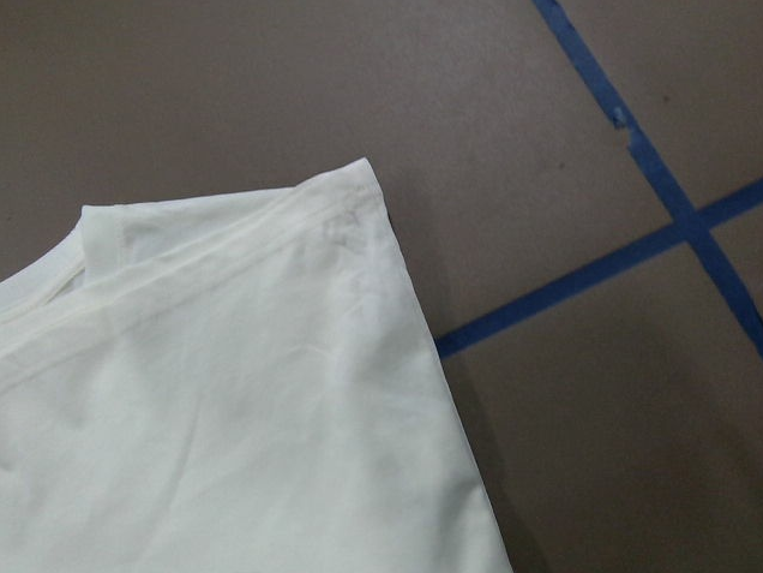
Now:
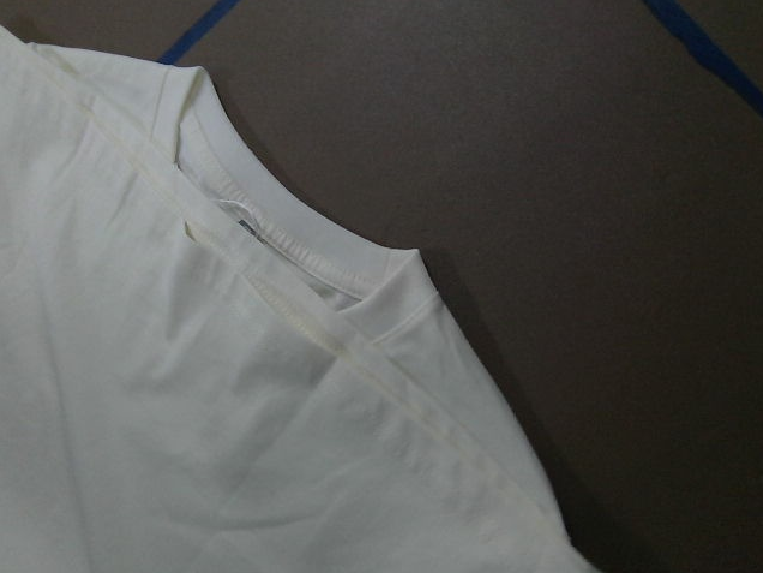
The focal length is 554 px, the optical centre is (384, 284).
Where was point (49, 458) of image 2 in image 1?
out of view
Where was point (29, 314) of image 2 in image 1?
out of view
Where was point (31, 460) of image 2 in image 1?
out of view
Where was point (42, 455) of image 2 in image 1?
out of view
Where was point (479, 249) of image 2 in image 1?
out of view
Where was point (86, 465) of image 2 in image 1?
out of view
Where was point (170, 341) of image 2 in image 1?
out of view
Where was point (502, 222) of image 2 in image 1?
out of view
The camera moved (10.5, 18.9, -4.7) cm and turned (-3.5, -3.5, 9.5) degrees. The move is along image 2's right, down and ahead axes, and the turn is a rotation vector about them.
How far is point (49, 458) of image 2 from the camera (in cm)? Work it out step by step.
Same point in image 1: out of view, so can't triangulate
Depth ≈ 32.2 cm
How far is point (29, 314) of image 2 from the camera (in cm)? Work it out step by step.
Same point in image 1: out of view, so can't triangulate
Depth ≈ 33.6 cm
